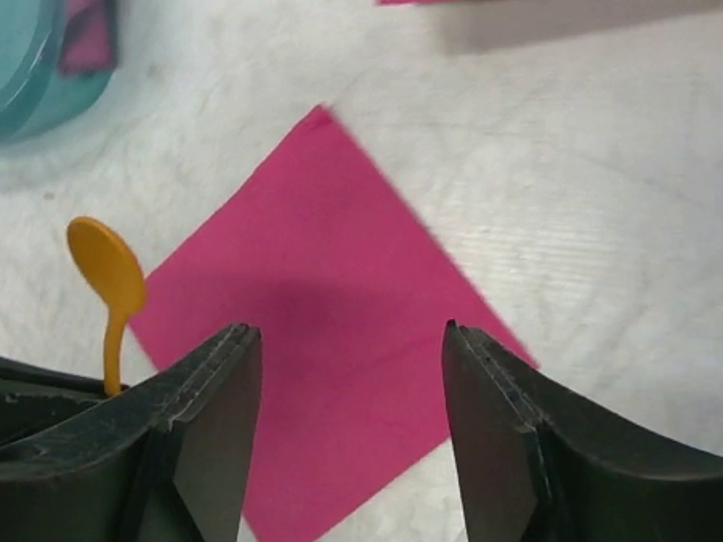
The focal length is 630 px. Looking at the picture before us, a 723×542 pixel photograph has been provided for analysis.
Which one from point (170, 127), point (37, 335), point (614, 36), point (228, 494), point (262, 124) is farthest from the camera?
point (37, 335)

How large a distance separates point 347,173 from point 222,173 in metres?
0.092

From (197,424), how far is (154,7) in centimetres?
43.5

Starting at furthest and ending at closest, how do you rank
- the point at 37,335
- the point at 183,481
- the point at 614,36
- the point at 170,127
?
the point at 37,335 > the point at 170,127 > the point at 614,36 > the point at 183,481

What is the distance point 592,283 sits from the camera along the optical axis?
0.319 meters

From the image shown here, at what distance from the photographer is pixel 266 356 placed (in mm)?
391

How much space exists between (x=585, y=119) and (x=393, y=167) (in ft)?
0.353

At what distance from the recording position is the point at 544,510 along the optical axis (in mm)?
75

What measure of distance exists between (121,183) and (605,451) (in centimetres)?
43.5

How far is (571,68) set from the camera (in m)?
0.330

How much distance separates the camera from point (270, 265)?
1.295ft

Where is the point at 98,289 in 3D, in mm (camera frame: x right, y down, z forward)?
(-107, 7, 256)

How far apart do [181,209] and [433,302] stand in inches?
7.41

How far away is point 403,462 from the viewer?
1.155ft

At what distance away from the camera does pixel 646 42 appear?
1.034 feet

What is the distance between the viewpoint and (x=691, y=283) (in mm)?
301

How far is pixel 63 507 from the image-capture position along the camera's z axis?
0.052 metres

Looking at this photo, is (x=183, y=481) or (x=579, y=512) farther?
(x=183, y=481)

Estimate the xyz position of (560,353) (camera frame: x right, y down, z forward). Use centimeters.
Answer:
(10.1, 4.2, 32.4)

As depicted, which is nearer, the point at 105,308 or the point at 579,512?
the point at 579,512

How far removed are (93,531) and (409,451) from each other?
0.307m

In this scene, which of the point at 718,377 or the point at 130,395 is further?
the point at 718,377

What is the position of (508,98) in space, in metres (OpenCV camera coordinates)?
(0.080, -0.094, 0.342)
